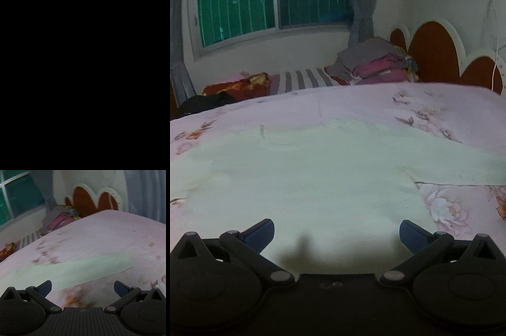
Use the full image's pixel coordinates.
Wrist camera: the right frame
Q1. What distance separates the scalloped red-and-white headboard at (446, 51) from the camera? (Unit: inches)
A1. Estimated at 40.1 in.

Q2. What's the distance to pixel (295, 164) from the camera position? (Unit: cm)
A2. Somewhere near 29.8 cm.

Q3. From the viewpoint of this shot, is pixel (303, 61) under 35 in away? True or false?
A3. False.

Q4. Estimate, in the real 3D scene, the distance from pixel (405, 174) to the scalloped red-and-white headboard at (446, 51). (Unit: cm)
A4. The distance is about 130.1 cm.

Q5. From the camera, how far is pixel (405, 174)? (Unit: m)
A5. Close to 0.285 m.

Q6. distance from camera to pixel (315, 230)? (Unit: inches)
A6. About 8.5 in from the camera.

